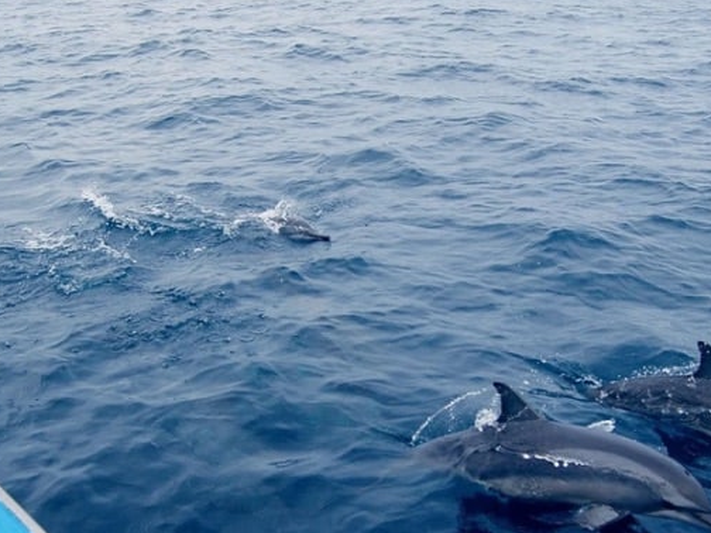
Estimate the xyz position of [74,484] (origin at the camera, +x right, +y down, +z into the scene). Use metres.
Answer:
(-2.45, 1.90, 8.22)

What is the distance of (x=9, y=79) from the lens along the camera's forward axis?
961 inches

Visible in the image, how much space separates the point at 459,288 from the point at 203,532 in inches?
230

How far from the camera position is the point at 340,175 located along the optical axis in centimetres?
1686

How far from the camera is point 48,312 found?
11568mm

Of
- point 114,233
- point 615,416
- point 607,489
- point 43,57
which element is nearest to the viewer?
point 607,489

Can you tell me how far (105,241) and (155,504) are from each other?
6.31 m

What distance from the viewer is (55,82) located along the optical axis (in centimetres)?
2390

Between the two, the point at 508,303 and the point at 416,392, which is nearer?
the point at 416,392

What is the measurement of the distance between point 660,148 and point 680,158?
0.59 metres

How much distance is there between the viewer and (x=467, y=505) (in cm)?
797

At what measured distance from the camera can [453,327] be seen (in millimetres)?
11338

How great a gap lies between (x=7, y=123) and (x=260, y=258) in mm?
10493

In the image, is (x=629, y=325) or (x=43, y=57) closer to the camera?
(x=629, y=325)

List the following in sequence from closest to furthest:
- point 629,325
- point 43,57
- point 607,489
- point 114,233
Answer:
point 607,489, point 629,325, point 114,233, point 43,57

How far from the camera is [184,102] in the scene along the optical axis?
858 inches

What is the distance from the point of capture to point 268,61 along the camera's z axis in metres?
25.3

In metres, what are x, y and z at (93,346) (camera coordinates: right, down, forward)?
(-2.93, 0.90, 10.67)

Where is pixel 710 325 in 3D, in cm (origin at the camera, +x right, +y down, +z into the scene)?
(432, 72, 1162)

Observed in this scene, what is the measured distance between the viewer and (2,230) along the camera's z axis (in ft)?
47.0

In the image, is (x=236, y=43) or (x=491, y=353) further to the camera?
(x=236, y=43)

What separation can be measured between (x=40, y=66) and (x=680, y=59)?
650 inches

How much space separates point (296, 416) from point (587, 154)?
10767 mm
